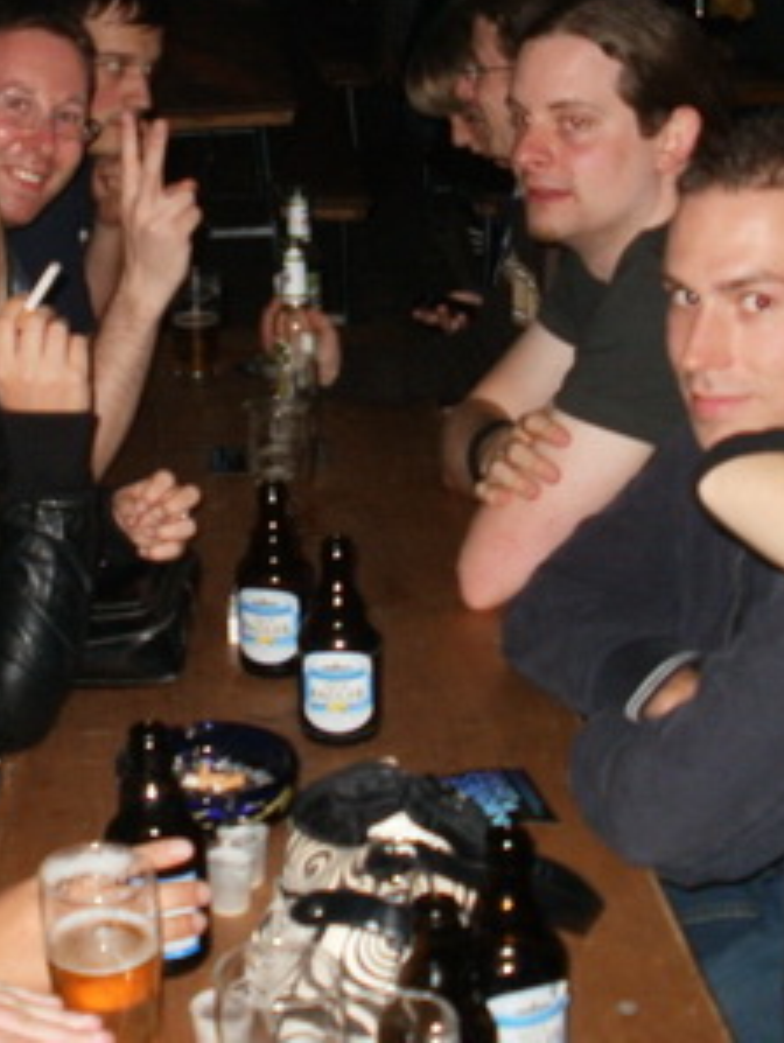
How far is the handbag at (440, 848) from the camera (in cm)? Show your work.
Endpoints: (317, 779), (563, 952)
True span: about 20.7 cm
Apparent span = sqrt((563 - 317)^2 + (952 - 779)^2) = 301 px
Focal length: about 1940 px
Depth = focal length * true span / apparent span = 1940 * 20.7 / 301 = 133.4 cm
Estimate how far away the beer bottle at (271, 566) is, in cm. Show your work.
Endpoints: (287, 485), (254, 674)
True span: about 17.9 cm
Apparent span = sqrt((287 - 254)^2 + (674 - 485)^2) = 192 px
Depth = focal length * true span / apparent span = 1940 * 17.9 / 192 = 180.9 cm
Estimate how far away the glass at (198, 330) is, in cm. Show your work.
Endpoints: (202, 268), (186, 378)
True span: about 15.7 cm
Apparent span = sqrt((202 - 186)^2 + (378 - 268)^2) = 111 px
Depth = focal length * true span / apparent span = 1940 * 15.7 / 111 = 274.4 cm
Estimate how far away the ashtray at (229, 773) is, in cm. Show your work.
Endpoints: (174, 771), (299, 771)
True span: about 10.1 cm
Apparent span = 299 - 174 = 125 px
Depth = focal length * true span / apparent span = 1940 * 10.1 / 125 = 156.8 cm
